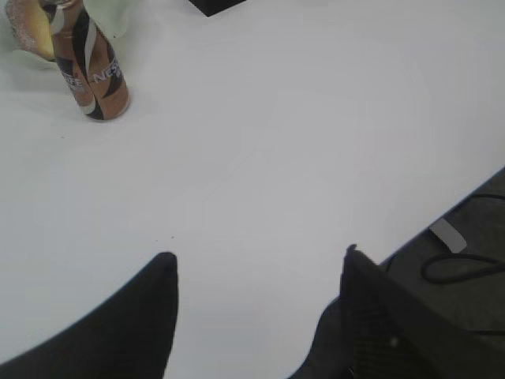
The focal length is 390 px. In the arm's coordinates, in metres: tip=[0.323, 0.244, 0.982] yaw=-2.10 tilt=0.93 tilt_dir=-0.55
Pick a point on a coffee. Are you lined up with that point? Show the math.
Coffee: pixel (96, 76)
Where the gripper would land if lowered straight down: (247, 368)
Gap right in the picture ≈ -0.160 m
Gap up in the picture ≈ 0.259 m
Picture right, in the arm's axes = (cos(yaw), sin(yaw)) = (cos(-2.10), sin(-2.10)) = (-0.505, -0.863)
Picture up, in the arm's axes = (-sin(yaw), cos(yaw)) = (0.863, -0.505)
Move = gap right × picture right + gap up × picture up = -0.160 × (-0.505, -0.863) + 0.259 × (0.863, -0.505) = (0.304, 0.007) m
Target = tip + move = (0.323, 0.244) + (0.304, 0.007) = (0.627, 0.251) m
Length of the move = √(0.304² + 0.007²) = 0.304 m
Lined up (within 0.02 m)? 0.304 ≥ 0.02, so no
